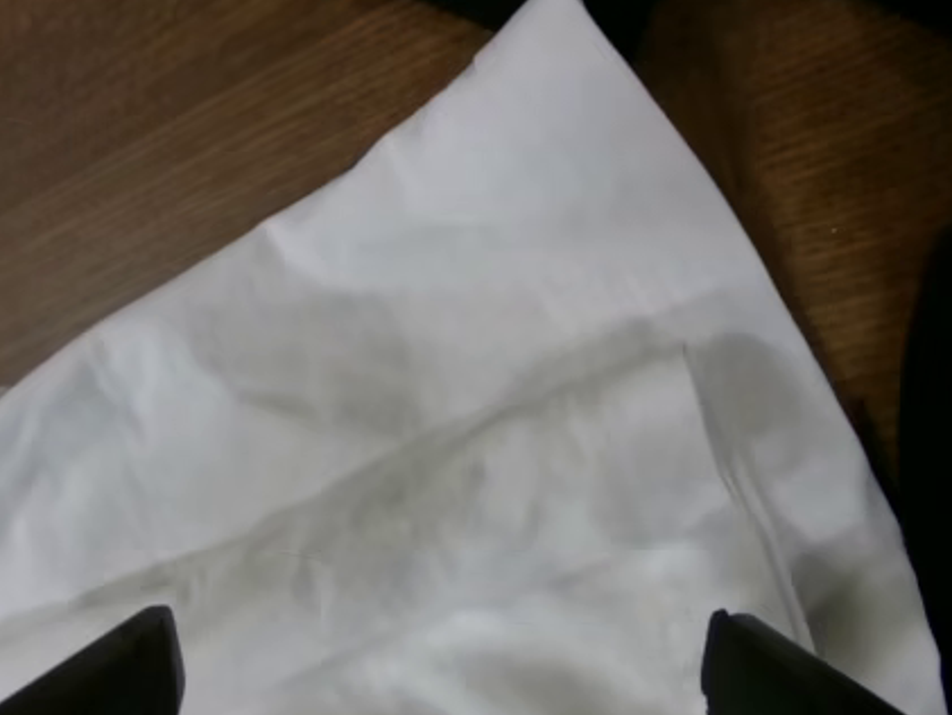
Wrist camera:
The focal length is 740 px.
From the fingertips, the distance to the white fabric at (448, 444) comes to 3.4 in.
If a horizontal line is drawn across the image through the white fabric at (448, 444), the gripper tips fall below it.
